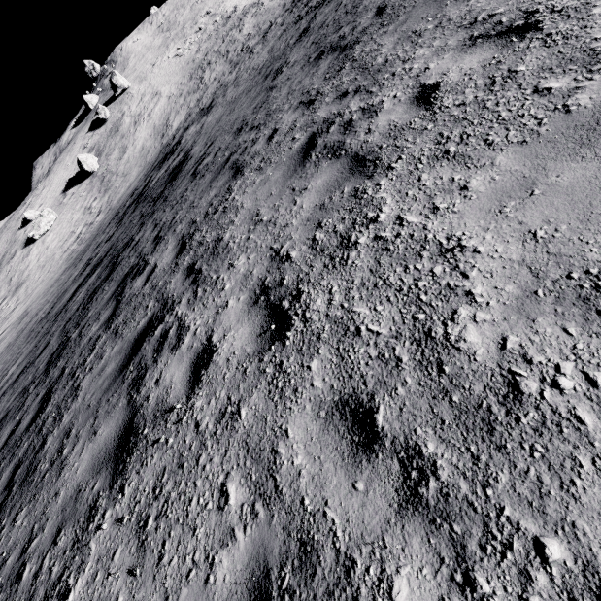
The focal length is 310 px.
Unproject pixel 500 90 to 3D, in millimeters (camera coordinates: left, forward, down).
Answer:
(-1922, 3027, -2011)

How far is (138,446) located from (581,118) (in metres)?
4.68

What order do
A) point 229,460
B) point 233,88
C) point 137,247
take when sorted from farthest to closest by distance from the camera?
point 233,88 > point 137,247 > point 229,460

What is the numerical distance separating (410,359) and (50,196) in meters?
53.7

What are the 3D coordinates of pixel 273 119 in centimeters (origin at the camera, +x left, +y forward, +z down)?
(69, 794, -457)

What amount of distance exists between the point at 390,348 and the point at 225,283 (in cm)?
260

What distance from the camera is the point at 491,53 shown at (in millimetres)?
3508

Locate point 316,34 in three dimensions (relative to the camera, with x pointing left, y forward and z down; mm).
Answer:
(-573, 11603, -9810)

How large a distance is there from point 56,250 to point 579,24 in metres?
38.4

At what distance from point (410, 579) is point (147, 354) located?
3892 mm

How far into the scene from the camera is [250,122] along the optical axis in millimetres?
9587

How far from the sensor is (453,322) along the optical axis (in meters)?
1.93

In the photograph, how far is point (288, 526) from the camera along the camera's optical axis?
1.78 meters

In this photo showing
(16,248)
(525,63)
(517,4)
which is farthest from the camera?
(16,248)

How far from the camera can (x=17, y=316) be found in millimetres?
23800

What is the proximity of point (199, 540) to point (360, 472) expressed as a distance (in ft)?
4.12

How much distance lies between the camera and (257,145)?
7.38 meters

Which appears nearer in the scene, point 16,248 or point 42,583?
point 42,583

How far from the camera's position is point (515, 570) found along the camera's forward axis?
1210 millimetres

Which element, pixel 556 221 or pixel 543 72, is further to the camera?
pixel 543 72

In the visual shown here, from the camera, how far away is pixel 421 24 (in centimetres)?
529

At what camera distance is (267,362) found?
2.70m

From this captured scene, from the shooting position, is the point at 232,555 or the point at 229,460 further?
the point at 229,460
